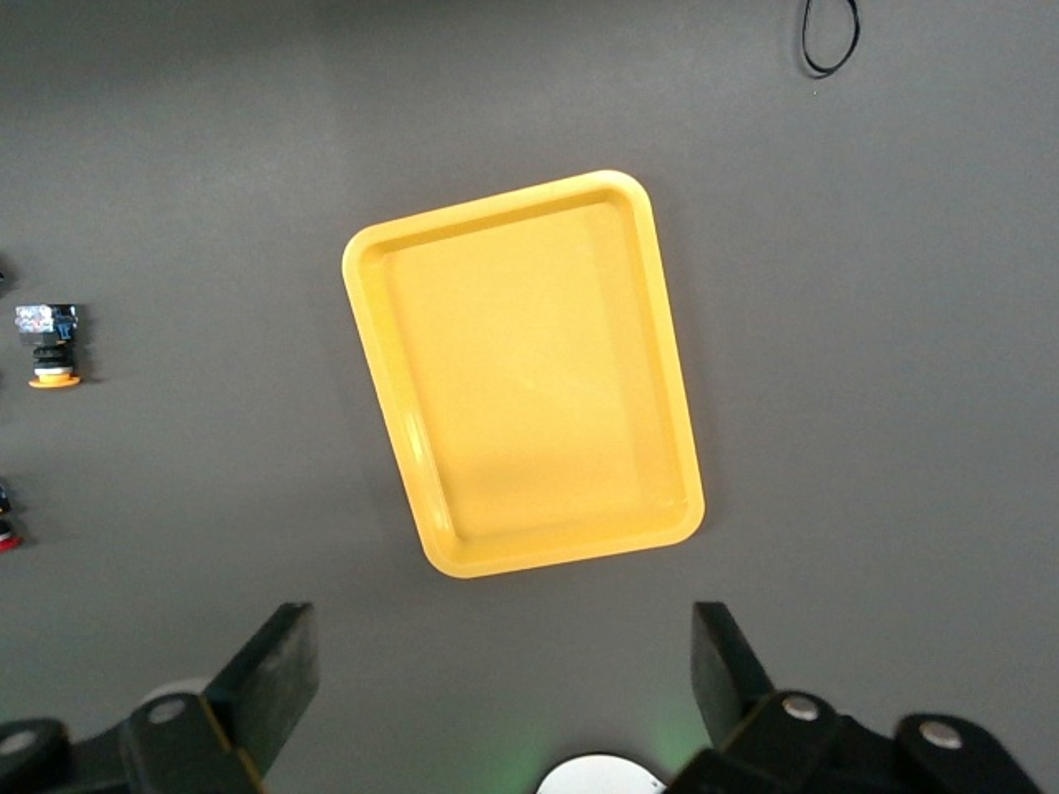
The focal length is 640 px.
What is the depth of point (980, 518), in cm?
58.1
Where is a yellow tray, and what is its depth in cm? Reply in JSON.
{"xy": [513, 310], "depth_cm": 57.0}
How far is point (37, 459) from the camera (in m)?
0.655
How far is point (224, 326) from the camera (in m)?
0.601
